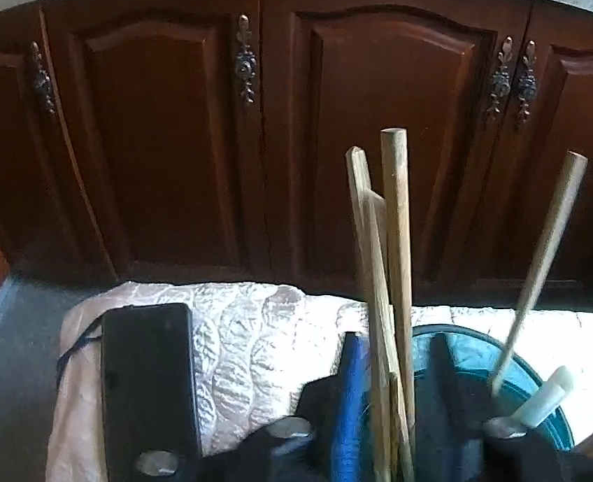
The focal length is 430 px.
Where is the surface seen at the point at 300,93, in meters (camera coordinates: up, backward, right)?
(0.232, -0.658, 0.000)

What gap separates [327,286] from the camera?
0.948 metres

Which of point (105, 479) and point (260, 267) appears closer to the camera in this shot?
point (105, 479)

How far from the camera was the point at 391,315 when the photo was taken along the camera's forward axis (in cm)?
17.3

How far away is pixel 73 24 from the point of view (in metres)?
0.595

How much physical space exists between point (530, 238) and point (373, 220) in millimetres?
785

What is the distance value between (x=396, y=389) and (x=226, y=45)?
0.584m

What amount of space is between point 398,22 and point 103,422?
1.973ft

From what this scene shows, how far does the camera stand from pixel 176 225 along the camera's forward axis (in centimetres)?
87.5

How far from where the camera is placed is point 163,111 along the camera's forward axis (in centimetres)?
70.0

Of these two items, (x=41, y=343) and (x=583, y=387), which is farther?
(x=41, y=343)

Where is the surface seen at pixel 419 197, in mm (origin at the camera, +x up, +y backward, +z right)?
(80, -764, 224)

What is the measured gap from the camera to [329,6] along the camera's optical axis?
0.556m

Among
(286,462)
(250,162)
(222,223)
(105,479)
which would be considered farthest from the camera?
(222,223)

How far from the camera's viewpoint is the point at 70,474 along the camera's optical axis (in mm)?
261

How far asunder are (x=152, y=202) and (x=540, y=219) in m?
0.779

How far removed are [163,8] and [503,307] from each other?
3.142 ft

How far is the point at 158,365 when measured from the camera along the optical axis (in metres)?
0.290

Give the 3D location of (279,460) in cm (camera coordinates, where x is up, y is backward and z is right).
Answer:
(-4.1, -7.3, -0.5)

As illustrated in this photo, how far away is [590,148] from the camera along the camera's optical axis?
635mm

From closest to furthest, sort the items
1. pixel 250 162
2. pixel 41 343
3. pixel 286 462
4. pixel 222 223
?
pixel 286 462 → pixel 250 162 → pixel 222 223 → pixel 41 343

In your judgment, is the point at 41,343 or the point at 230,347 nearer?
the point at 230,347

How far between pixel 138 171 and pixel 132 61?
0.221 meters
